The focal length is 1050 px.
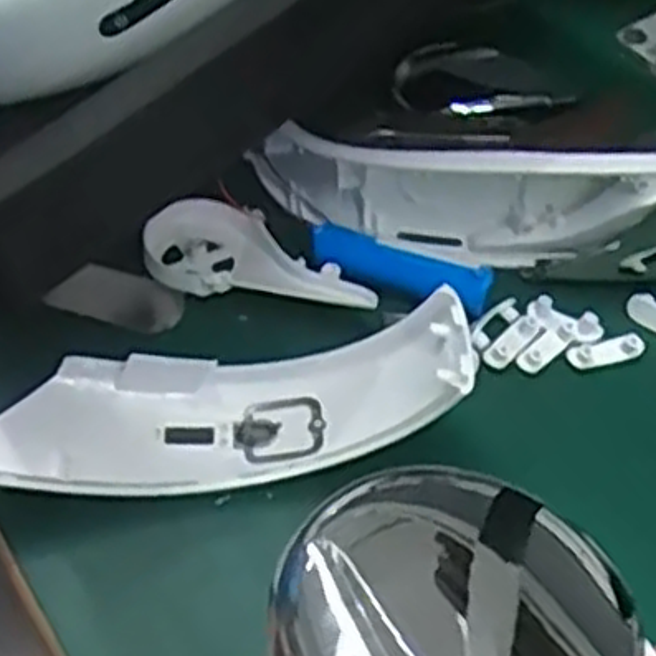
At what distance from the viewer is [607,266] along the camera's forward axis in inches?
16.21

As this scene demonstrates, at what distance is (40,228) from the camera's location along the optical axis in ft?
0.99

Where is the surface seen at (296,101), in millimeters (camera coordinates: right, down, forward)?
(-10, -74, 342)

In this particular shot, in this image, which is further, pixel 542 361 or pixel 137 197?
pixel 542 361

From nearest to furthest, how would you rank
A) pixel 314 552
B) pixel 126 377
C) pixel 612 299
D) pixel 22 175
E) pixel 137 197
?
pixel 314 552
pixel 22 175
pixel 137 197
pixel 126 377
pixel 612 299

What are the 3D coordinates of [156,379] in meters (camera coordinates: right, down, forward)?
(-0.059, 0.018, 0.361)

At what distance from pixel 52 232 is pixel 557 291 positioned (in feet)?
0.63

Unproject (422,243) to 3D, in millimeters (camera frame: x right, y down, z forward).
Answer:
(38, -34, 429)

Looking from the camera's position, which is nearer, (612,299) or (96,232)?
(96,232)

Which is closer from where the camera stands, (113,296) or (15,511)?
(15,511)

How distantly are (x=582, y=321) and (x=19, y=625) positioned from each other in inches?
39.80

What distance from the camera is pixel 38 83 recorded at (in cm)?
34.1

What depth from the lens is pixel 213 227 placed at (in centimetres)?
41.6

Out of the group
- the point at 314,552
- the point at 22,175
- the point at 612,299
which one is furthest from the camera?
the point at 612,299

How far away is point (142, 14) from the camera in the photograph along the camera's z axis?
327 millimetres

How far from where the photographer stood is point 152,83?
300mm

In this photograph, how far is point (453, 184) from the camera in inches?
16.14

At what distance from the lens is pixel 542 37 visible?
1.789 ft

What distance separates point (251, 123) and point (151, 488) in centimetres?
12.1

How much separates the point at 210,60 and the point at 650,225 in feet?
0.65

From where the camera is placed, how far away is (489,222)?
16.48 inches

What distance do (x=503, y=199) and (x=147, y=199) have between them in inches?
5.87
